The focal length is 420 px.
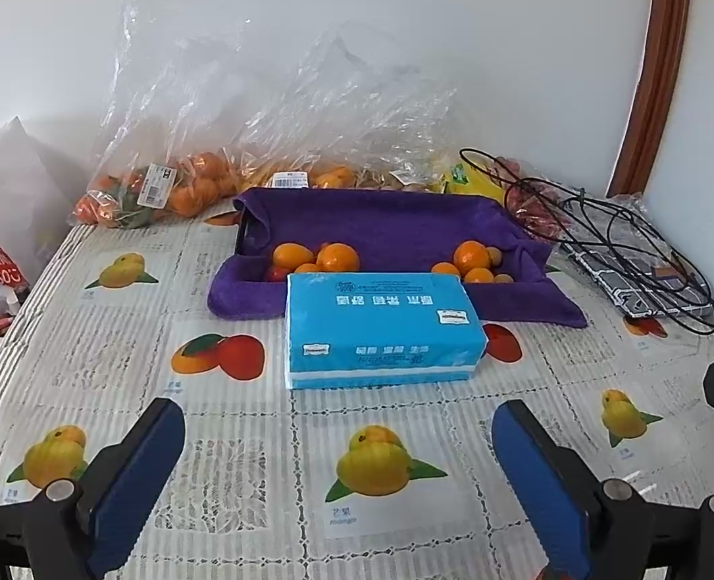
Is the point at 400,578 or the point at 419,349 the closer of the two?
the point at 400,578

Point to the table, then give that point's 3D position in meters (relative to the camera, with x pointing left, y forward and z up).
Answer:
(238,504), at (0.078, 0.243, -0.143)

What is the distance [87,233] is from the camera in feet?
1.569

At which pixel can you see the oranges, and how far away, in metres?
(339,257), 0.412 metres

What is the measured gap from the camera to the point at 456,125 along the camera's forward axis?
64.2cm

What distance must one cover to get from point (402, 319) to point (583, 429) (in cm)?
19.6

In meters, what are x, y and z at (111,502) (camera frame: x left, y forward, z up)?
(0.049, 0.065, -0.043)

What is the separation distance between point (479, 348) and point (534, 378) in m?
0.089

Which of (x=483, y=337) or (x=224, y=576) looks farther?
(x=483, y=337)

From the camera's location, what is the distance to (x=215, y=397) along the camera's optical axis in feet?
1.029

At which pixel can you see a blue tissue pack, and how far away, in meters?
(383,328), 0.311 meters

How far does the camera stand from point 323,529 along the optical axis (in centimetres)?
23.7

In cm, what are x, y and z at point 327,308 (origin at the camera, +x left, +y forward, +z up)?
(2.2, 31.9, -1.5)

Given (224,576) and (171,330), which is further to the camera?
(171,330)

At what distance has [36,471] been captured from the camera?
225 mm

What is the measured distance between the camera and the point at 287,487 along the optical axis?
0.259 metres

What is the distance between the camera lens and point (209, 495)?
24.4 cm

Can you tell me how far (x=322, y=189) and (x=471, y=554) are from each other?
0.454 m

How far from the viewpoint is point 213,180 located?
55.7 centimetres

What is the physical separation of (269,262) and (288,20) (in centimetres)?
36.1

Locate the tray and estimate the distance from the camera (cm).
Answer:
(386, 227), 54.2 cm
